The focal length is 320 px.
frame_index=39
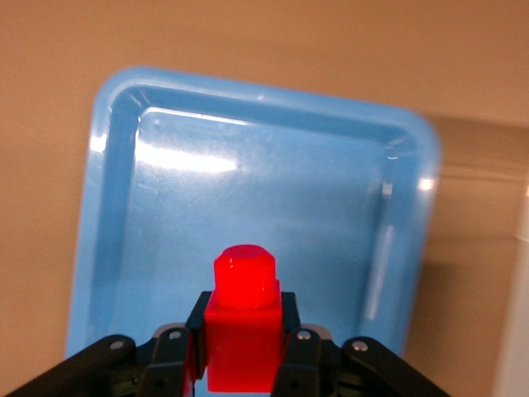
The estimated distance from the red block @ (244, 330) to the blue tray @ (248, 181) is 17.1 cm.
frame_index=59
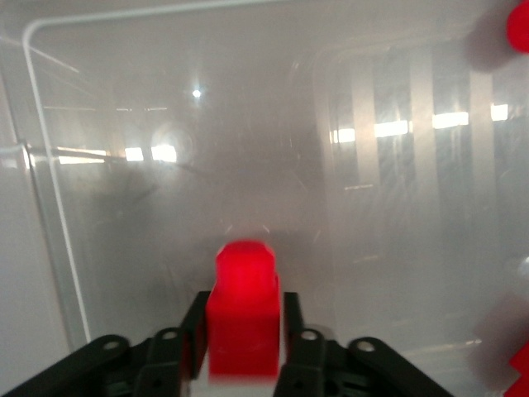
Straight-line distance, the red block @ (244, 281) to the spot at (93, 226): 9.0 cm.
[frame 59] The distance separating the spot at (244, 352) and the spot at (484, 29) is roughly 19.2 cm.
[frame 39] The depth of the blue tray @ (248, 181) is 27.8 cm.
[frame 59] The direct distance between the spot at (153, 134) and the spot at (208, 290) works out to 8.3 cm.
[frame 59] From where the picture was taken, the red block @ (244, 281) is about 13.7 cm away.
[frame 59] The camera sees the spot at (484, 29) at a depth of 16.0 cm.
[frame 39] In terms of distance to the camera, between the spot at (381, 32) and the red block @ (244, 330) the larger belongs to the spot at (381, 32).
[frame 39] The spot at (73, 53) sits 27.1 cm from the camera.
